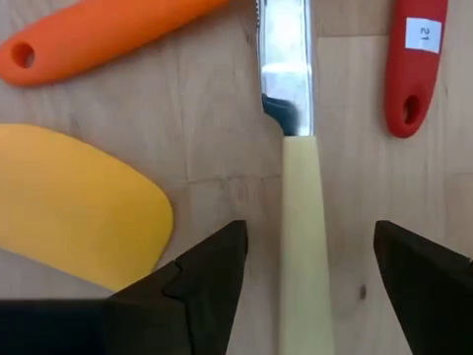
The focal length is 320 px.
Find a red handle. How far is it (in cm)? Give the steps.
Position in the image: (414, 69)
Endpoints: (386, 63), (438, 71)
Size in the image = sqrt((438 - 386)**2 + (71 - 63)**2) = 53 px
True size ~ 1.7 cm
Distance = focal length * true size / size in the image = 320 * 1.7 / 53 = 10.3 cm
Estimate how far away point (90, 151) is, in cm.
9.3
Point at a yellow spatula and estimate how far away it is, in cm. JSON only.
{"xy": [60, 208], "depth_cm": 9.3}
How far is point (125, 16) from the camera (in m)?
0.09
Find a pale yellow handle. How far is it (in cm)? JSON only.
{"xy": [301, 227], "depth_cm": 9.7}
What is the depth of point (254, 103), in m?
0.10
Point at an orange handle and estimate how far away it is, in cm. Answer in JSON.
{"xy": [90, 40], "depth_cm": 8.9}
